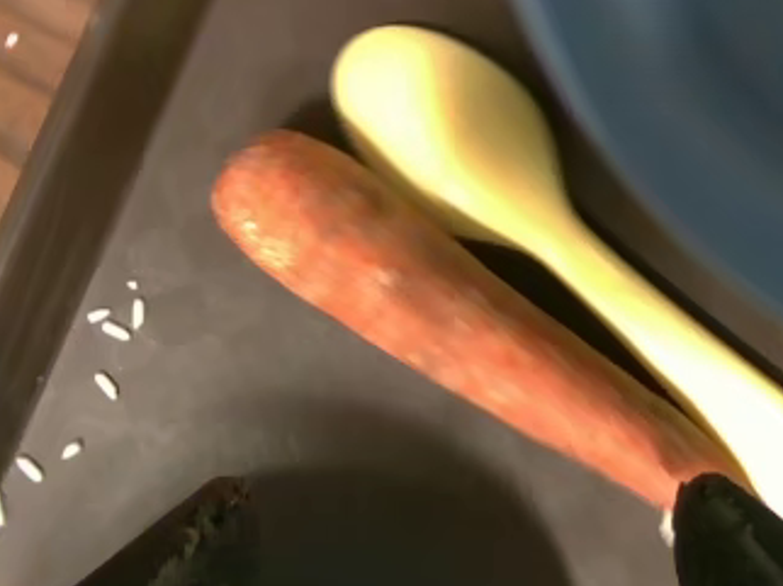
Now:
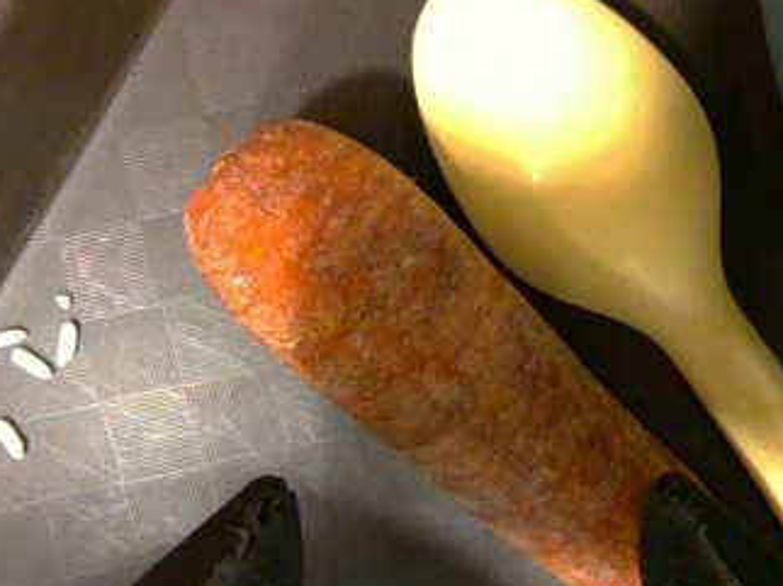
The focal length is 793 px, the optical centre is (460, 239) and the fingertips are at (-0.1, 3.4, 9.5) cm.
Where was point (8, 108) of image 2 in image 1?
[86, 163]
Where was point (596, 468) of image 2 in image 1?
[494, 319]
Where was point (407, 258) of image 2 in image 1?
[353, 197]
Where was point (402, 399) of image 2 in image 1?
[361, 285]
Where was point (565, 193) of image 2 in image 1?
[450, 160]
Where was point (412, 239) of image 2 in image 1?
[355, 187]
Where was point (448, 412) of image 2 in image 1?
[391, 290]
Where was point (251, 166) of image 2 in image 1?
[250, 153]
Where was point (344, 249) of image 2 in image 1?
[312, 195]
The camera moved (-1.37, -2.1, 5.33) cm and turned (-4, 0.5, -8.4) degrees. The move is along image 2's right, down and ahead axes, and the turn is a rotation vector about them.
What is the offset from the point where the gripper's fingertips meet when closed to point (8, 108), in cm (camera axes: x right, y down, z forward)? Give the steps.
In image 1: (86, 163)
Lens distortion: small
Without the rotation = (86, 163) rotated by (4, -0.5, 8.4) degrees = (93, 51)
Parallax in x = 93 - 8 = 85 px
Pixels from centre = 93 - 460 = -367 px
Depth = (focal length * move right - pixels from centre * move ahead) / parallax = (793 * (-1.37) - (-367) * 5.33) / 85 = (-1086.41 - (-1956.11)) / 85 = 869.7 / 85 = 10.2 cm
Right of the camera = (x - centre x) * depth / focal length = (8 - 460) * 10.2 / 793 = -5.8 cm
Down from the camera = (y - centre y) * depth / focal length = (108 - 239) * 10.2 / 793 = -1.7 cm
Offset = (right, down, depth) - fingertips = (-5.8, -1.7, 10.2) - (-0.1, 3.4, 9.5) = (-5.7, -5.1, 0.7) cm
Is that point where the fingertips would close? no
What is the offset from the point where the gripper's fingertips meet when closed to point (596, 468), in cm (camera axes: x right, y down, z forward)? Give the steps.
In image 1: (494, 319)
Lens distortion: small
Without the rotation = (494, 319) rotated by (4, -0.5, 8.4) degrees = (479, 267)
Parallax in y = 267 - 468 = -201 px
Pixels from centre = 267 - 239 = 28 px
Depth = (focal length * move down - pixels from centre * move ahead) / parallax = (793 * (-2.1) - 28 * 5.33) / (-201) = (-1665.3 - 149.24) / (-201) = -1814.54 / (-201) = 9.0 cm
Right of the camera = (x - centre x) * depth / focal length = (596 - 460) * 9.0 / 793 = 1.5 cm
Down from the camera = (y - centre y) * depth / focal length = (468 - 239) * 9.0 / 793 = 2.6 cm
Offset = (right, down, depth) - fingertips = (1.5, 2.6, 9.0) - (-0.1, 3.4, 9.5) = (1.6, -0.8, -0.5) cm
Is that point where the fingertips would close? yes
